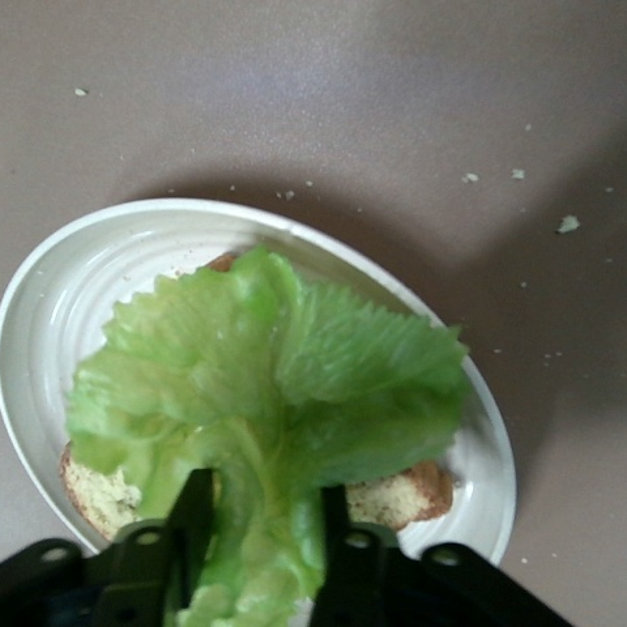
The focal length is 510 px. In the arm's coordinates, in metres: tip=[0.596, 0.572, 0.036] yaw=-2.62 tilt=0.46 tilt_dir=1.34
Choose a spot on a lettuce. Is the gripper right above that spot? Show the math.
Lettuce: at (255, 372)
Going straight down, the gripper lands at: (270, 499)
Gap right in the picture ≈ 0.000 m
Gap up in the picture ≈ 0.053 m
Picture right, in the arm's axes = (cos(yaw), sin(yaw)) = (cos(-2.62), sin(-2.62)) = (-0.867, -0.498)
Picture up, in the arm's axes = (-sin(yaw), cos(yaw)) = (0.498, -0.867)
Move = gap right × picture right + gap up × picture up = 0.000 × (-0.867, -0.498) + 0.053 × (0.498, -0.867) = (0.026, -0.046) m
Goal = tip + move = (0.596, 0.572) + (0.026, -0.046) = (0.622, 0.526) m
Distance to move = √(0.026² + (-0.046)²) = 0.053 m
Lined up (within 0.02 m)? 0.053 ≥ 0.02, so no
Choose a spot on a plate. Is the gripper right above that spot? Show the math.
Plate: at (105, 257)
Going straight down, the gripper lands at: (270, 499)
Gap right in the picture ≈ -0.065 m
Gap up in the picture ≈ 0.070 m
Picture right, in the arm's axes = (cos(yaw), sin(yaw)) = (cos(-2.62), sin(-2.62)) = (-0.867, -0.498)
Picture up, in the arm's axes = (-sin(yaw), cos(yaw)) = (0.498, -0.867)
Move = gap right × picture right + gap up × picture up = -0.065 × (-0.867, -0.498) + 0.070 × (0.498, -0.867) = (0.091, -0.028) m
Goal = tip + move = (0.596, 0.572) + (0.091, -0.028) = (0.687, 0.544) m
Distance to move = √(0.091² + (-0.028)²) = 0.095 m
Lined up (within 0.02 m)? 0.095 ≥ 0.02, so no
